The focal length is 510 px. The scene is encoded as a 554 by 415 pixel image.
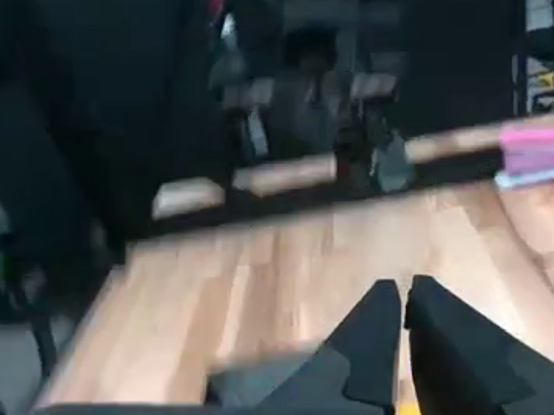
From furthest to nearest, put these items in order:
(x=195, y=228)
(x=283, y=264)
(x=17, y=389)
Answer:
1. (x=17, y=389)
2. (x=195, y=228)
3. (x=283, y=264)

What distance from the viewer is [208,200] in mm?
852

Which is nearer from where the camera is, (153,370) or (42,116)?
(153,370)

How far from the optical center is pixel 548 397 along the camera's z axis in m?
0.06

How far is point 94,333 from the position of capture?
639 millimetres

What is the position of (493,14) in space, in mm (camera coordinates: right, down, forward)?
(617, -551, 1368)

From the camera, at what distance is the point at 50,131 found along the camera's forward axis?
69.4cm

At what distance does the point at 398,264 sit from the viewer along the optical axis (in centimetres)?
59.0

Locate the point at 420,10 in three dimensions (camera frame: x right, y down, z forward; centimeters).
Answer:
(40.3, -55.5, 137.9)

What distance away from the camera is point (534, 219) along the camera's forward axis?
0.59 m

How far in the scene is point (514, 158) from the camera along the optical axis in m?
0.66

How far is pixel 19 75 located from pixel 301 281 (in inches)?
16.49

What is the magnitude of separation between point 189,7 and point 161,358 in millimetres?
1050

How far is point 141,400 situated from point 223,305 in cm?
14.1

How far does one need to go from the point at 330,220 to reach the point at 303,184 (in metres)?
0.10

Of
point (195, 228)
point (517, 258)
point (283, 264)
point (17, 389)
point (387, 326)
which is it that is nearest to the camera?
point (387, 326)

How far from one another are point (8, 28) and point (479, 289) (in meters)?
0.61

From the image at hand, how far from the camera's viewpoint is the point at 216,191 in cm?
87.5

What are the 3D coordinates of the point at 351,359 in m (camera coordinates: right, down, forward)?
(0.010, 0.021, 0.068)

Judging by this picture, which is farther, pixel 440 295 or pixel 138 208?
pixel 138 208

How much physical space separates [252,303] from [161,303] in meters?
0.12

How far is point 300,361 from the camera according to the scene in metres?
0.50
